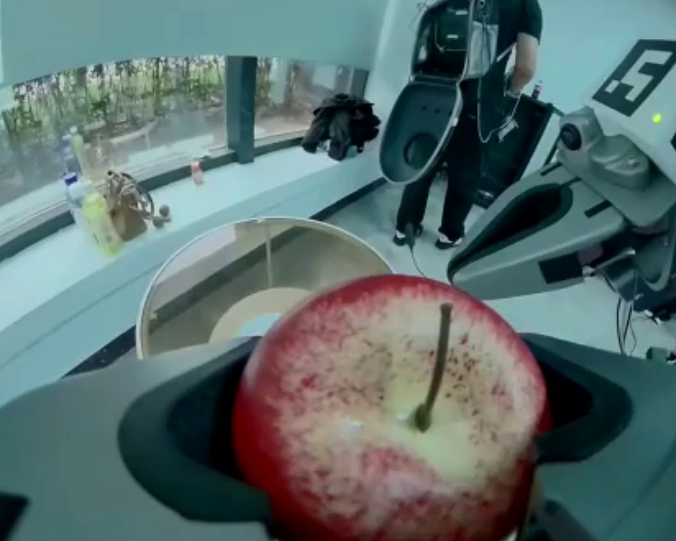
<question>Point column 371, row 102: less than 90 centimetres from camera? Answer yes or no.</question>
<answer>no</answer>
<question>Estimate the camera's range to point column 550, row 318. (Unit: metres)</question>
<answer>1.267 metres</answer>
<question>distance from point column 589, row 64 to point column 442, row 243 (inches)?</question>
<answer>91.2 inches</answer>
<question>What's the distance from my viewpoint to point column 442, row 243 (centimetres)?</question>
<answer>161.7 centimetres</answer>
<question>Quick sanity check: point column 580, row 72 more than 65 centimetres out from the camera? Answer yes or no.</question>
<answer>yes</answer>
